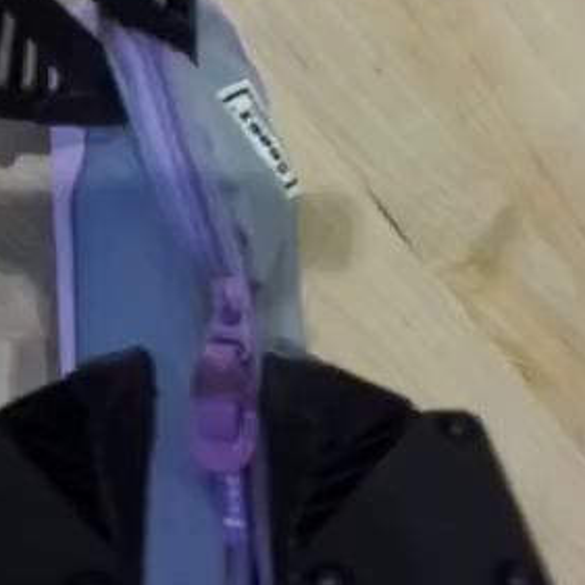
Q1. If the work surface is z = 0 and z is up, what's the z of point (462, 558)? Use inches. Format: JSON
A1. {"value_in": 8.3}

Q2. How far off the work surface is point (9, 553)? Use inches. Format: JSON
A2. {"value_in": 7.8}

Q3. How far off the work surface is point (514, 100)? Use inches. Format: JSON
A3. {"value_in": 0.0}

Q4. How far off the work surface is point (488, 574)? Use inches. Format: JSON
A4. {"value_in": 8.4}

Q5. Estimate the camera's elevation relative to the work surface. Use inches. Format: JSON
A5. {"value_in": 11.4}

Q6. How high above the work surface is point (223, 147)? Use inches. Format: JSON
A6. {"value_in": 3.1}

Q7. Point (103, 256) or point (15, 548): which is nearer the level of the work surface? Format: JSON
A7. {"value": "point (103, 256)"}

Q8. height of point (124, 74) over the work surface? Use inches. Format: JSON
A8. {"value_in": 3.4}

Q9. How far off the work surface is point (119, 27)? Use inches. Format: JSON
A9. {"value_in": 3.3}

